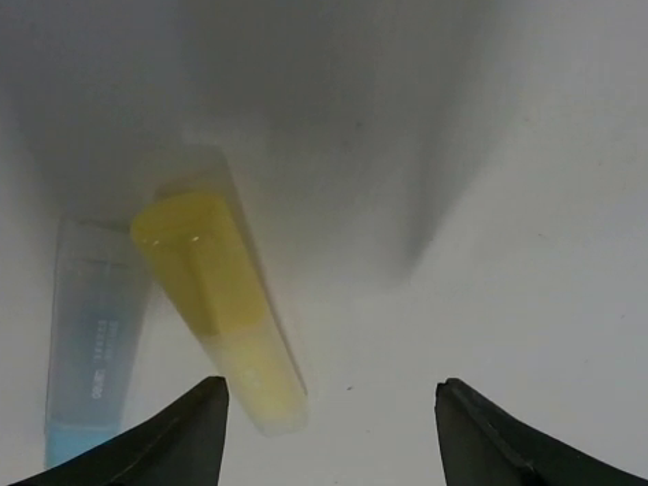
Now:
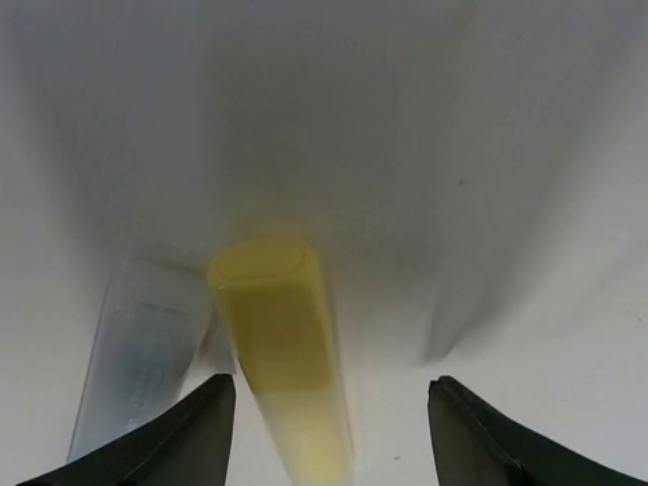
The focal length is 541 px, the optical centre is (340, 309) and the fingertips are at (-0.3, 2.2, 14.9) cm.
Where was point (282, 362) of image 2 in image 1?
[215, 306]
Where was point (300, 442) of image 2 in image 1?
[248, 379]
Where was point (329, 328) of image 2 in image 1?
[251, 268]
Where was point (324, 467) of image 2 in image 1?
[276, 401]
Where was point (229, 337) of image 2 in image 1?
[163, 290]
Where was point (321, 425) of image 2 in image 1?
[264, 360]
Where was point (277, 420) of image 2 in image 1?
[222, 360]
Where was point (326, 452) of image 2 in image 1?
[275, 386]
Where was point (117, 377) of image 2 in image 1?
[78, 334]
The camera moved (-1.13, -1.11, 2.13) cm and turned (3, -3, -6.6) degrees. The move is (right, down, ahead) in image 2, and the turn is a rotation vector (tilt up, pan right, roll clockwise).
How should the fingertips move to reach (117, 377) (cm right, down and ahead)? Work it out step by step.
In image 1: (78, 334)
Lens distortion: small
Without the rotation = (78, 334) rotated by (-3, 3, 6.6) degrees = (109, 333)
Disparity in y = 333 − 377 = -44 px
Pixels from centre = 333 − 309 = 24 px
Depth = (focal length × move down − pixels from centre × move ahead) ÷ disparity = (541 × (-1.11) − 24 × 2.13) ÷ (-44) = (-600.51 − 51.12) ÷ (-44) = -651.63 ÷ (-44) = 14.8 cm
Right of the camera = (x − centre x) × depth ÷ focal length = (117 − 340) × 14.8 ÷ 541 = -6.1 cm
Down from the camera = (y − centre y) × depth ÷ focal length = (377 − 309) × 14.8 ÷ 541 = 1.9 cm
From the fingertips = (right, down, depth) − fingertips = (-6.1, 1.9, 14.8) − (-0.3, 2.2, 14.9) = (-5.8, -0.3, -0.1) cm
Between the fingers? no
